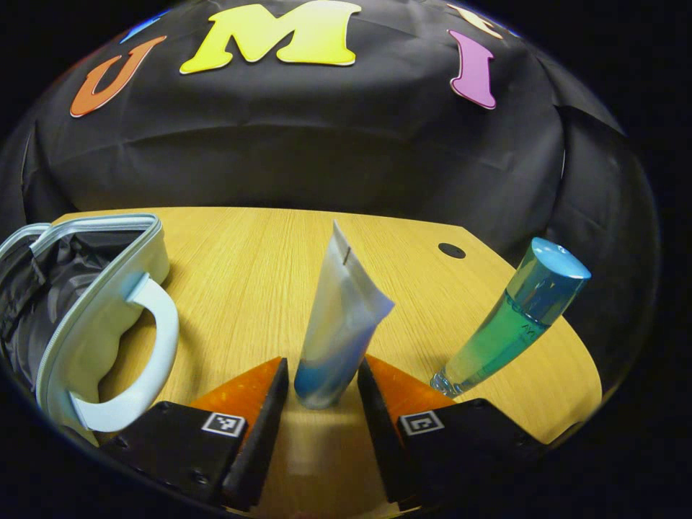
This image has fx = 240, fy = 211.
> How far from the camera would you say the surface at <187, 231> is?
About 0.311 meters.
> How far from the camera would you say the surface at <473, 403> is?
About 0.068 meters.
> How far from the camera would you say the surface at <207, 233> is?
About 0.317 meters.
